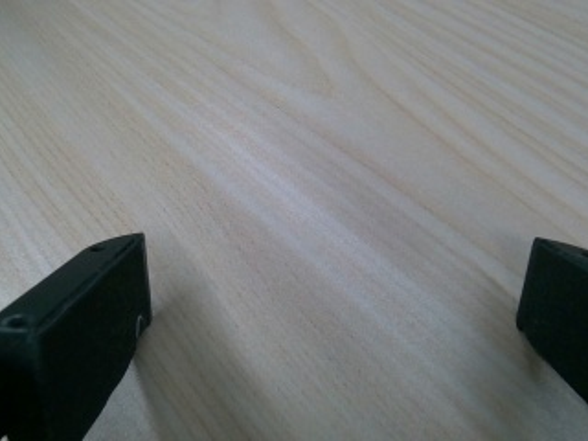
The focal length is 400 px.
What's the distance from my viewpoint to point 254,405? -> Roughly 9.0 centimeters
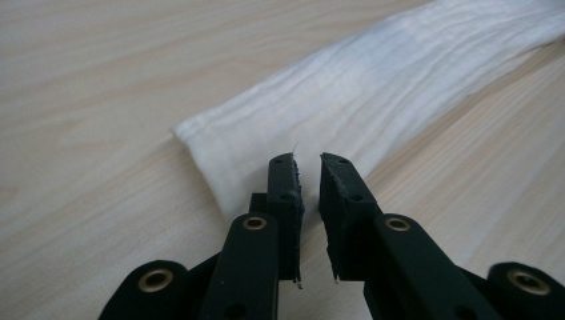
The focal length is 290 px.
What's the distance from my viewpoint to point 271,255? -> Roughly 6.1 centimeters
